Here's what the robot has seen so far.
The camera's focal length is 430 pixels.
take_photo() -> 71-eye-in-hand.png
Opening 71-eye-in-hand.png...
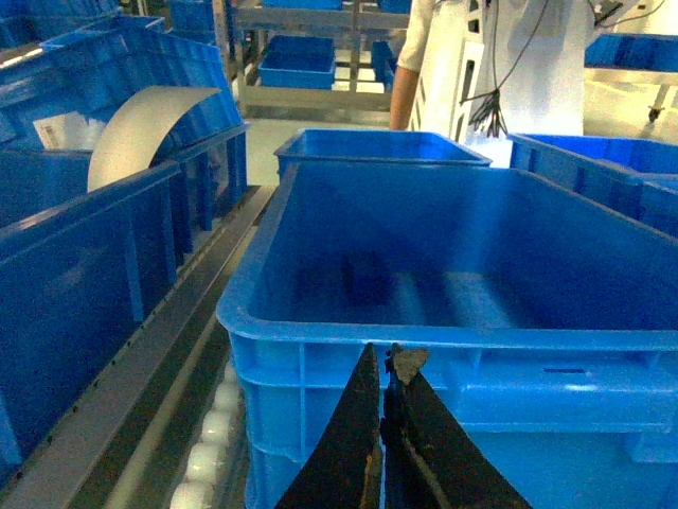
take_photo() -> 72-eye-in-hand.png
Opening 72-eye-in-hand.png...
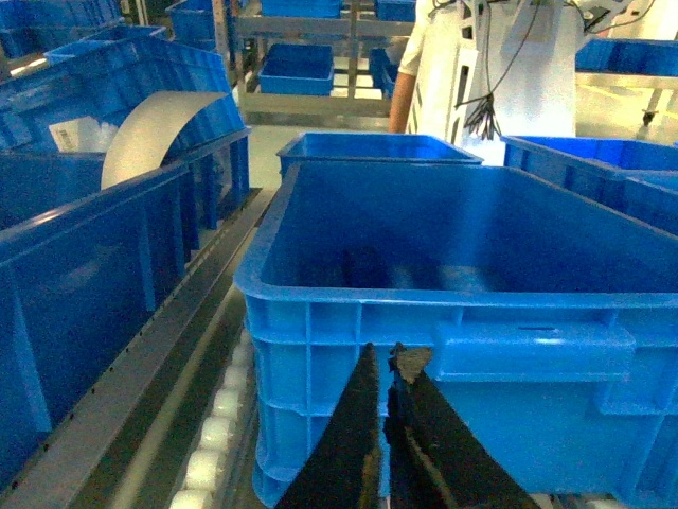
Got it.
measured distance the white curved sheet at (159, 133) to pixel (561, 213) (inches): 19.5
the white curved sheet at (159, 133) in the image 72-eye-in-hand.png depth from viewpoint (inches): 21.3
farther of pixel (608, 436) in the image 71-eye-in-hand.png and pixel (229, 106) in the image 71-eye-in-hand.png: pixel (229, 106) in the image 71-eye-in-hand.png
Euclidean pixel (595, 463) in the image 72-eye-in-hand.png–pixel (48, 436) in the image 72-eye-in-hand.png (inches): 15.8
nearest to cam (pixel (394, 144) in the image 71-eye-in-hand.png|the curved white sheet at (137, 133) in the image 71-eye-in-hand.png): curved white sheet at (137, 133) in the image 71-eye-in-hand.png
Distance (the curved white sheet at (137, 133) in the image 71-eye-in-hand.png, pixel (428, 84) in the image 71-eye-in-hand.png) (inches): 41.9
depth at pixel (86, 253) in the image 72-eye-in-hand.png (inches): 14.4
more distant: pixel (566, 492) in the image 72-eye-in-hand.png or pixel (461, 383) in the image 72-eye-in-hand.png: pixel (566, 492) in the image 72-eye-in-hand.png
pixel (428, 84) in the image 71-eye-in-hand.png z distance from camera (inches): 53.3
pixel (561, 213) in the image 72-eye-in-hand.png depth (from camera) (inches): 18.9
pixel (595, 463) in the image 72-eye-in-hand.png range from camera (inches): 11.1
